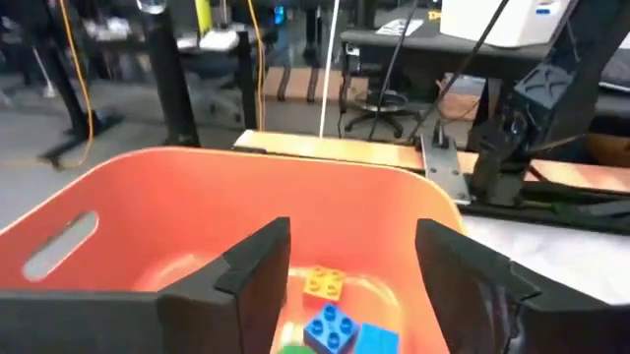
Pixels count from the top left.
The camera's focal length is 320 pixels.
Comparing the point at (x=157, y=172) and the point at (x=320, y=43), the smaller distance from the camera belongs to the point at (x=157, y=172).
The point at (x=416, y=263) appears at a camera distance of 25.0 centimetres.
The camera is separated from the point at (x=164, y=164) by 27.2 centimetres.
The depth of the point at (x=46, y=238) is 20.6 centimetres.
A straight line from the point at (x=231, y=258) to the point at (x=46, y=238) would be 20.5 centimetres long.
Of the point at (x=231, y=258) and the point at (x=324, y=296), the camera is closer to the point at (x=231, y=258).
